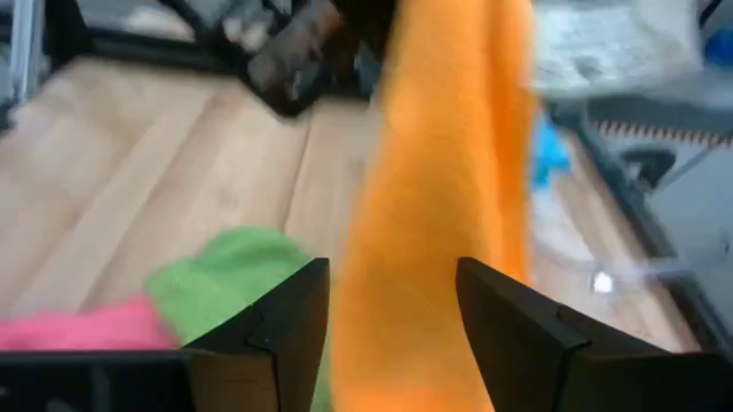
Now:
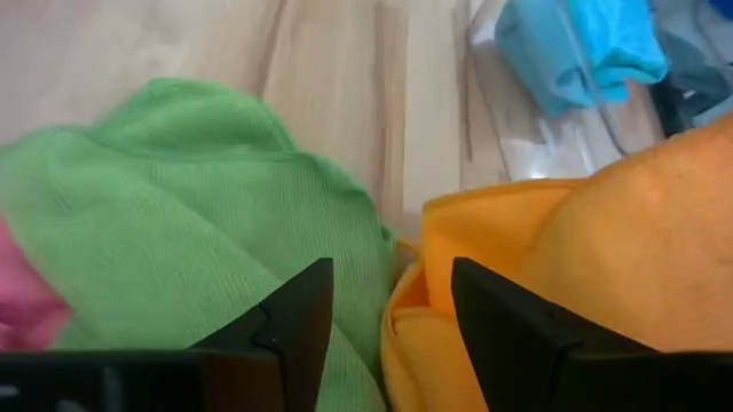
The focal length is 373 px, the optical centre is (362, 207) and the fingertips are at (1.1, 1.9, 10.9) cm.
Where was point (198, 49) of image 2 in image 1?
[246, 209]
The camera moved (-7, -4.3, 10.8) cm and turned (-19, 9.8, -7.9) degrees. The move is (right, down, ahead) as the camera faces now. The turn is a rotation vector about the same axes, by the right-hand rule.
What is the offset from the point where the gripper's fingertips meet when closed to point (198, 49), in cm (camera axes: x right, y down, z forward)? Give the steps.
Same point in image 1: (246, 209)
Lens distortion: small
With the camera's turn undone = (246, 209) rotated by (19, -9.8, 7.9) degrees = (171, 52)
Shift in x = 171 − 198 = -27 px
Pixels from centre = 171 − 362 = -191 px
Depth = (focal length × move right − pixels from centre × move ahead) / shift = (373 × (-7) − (-191) × 10.8) / (-27) = (-2611 − (-2062.8)) / (-27) = -548.2 / (-27) = 20.3 cm
Right of the camera = (x − centre x) × depth / focal length = (198 − 362) × 20.3 / 373 = -8.9 cm
Down from the camera = (y − centre y) × depth / focal length = (49 − 207) × 20.3 / 373 = -8.6 cm
Offset = (right, down, depth) − fingertips = (-8.9, -8.6, 20.3) − (1.1, 1.9, 10.9) = (-10.0, -10.5, 9.4) cm
Between the fingers? no
